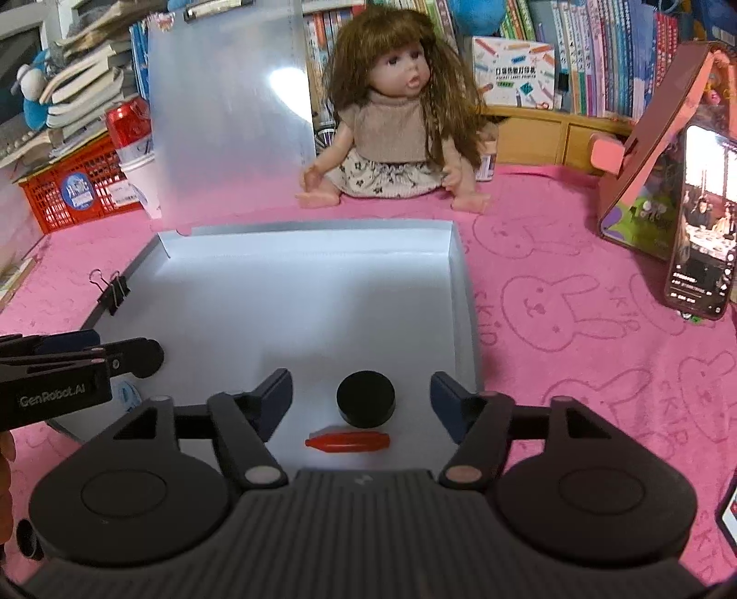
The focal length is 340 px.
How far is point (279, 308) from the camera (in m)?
0.263
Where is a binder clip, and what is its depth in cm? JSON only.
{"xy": [116, 290], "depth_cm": 26.0}
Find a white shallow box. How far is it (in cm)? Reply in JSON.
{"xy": [328, 300], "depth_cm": 26.4}
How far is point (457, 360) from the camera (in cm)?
21.5
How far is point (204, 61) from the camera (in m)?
0.346
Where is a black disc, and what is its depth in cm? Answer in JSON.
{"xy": [367, 391], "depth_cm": 19.4}
